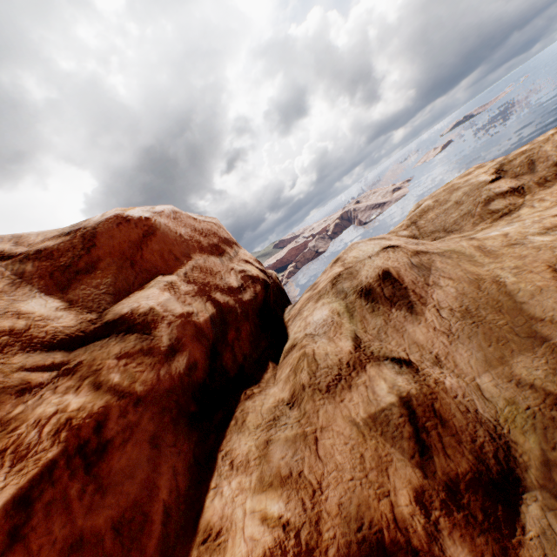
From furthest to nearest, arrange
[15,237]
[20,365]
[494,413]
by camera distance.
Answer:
[15,237] → [494,413] → [20,365]

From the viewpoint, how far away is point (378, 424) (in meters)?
2.89

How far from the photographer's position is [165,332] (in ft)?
10.5

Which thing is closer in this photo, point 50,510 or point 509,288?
point 50,510

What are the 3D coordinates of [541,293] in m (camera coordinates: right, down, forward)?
(2.98, 0.17, 3.15)

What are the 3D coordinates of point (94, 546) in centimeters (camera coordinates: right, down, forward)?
(-131, 191, 198)

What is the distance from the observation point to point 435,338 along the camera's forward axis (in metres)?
3.66

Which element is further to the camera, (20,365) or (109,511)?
(20,365)

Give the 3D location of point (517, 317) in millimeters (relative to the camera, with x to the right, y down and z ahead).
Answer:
(2790, 452, 3252)

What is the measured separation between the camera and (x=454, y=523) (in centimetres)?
226

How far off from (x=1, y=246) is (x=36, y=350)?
92.2 inches

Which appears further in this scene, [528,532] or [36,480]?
[528,532]

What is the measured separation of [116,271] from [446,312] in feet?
15.3

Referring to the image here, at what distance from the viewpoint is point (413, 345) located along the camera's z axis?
3723 mm

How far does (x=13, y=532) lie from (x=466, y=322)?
181 inches

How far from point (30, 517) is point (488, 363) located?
4281 mm

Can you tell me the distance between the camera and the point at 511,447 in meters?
2.63

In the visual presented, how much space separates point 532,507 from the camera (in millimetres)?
2287

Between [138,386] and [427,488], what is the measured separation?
9.13ft

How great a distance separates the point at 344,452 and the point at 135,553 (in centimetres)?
184

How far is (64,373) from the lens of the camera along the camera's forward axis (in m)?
2.68

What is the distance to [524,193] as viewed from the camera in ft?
17.6

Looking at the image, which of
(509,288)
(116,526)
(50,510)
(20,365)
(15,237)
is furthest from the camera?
(15,237)
